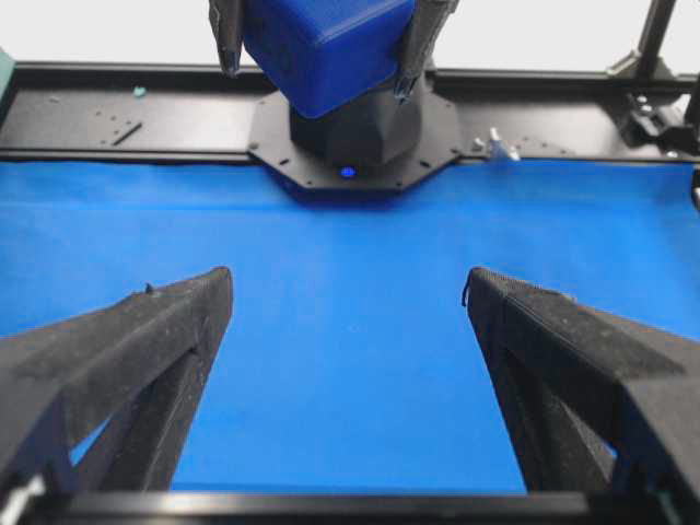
Tell me if the surface at <246, 300> is farther away than the surface at <326, 479>. (yes/no)
Yes
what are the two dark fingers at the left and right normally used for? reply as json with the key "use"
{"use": "gripping and holding objects"}
Which of these two is further from the camera: the block at <323, 49>, the black frame rail at <132, 109>? Reply in plain English.
The black frame rail is further away.
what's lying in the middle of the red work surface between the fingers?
the surface is blue, and nothing's there
Tell me: the surface at <434, 102> or the surface at <467, 225>, which is nearer the camera? Reply in plain English.
It's the surface at <467, 225>.
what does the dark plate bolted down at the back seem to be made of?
looks like metal
what is distance of the surface at <268, 253> to the camera
Reply in plain English.
It's roughly 57.3 centimeters from the lens.
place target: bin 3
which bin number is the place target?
the place target is bin 3.
